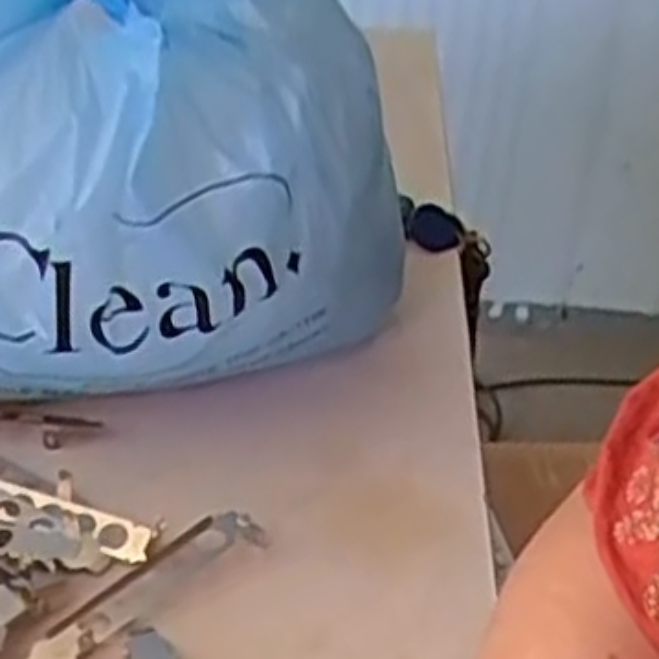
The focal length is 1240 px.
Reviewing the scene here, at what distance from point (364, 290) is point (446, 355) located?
7.8 cm

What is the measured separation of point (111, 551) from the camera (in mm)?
513

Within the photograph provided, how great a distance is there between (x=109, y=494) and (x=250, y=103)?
0.18m

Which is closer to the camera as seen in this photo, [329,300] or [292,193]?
[292,193]

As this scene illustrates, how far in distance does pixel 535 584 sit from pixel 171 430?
247mm

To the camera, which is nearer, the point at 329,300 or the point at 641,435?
the point at 641,435

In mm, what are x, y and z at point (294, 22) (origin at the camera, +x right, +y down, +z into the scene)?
(-17, -139, 589)

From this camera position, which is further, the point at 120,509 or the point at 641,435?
the point at 120,509

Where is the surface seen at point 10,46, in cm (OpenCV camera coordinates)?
(-14.1, -12.3, 55.3)

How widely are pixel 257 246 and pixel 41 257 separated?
0.307 ft

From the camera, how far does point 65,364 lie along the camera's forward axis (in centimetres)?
55.5

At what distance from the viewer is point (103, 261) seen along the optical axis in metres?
0.52

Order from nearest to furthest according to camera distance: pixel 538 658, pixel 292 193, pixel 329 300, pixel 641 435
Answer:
pixel 538 658
pixel 641 435
pixel 292 193
pixel 329 300

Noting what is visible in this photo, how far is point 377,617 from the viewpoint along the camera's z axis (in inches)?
19.80

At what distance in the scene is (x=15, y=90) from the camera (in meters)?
0.54

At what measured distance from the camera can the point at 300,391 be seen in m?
0.66

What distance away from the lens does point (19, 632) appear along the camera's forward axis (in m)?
0.46

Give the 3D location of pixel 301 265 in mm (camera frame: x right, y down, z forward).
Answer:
(-13, -29, 579)

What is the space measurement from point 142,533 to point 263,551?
0.05m

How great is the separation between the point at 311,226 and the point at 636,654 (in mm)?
254

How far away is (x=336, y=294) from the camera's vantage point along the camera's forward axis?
619mm

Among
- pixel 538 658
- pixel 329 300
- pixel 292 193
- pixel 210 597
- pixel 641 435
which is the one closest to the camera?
pixel 538 658

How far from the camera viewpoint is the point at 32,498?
0.54 metres
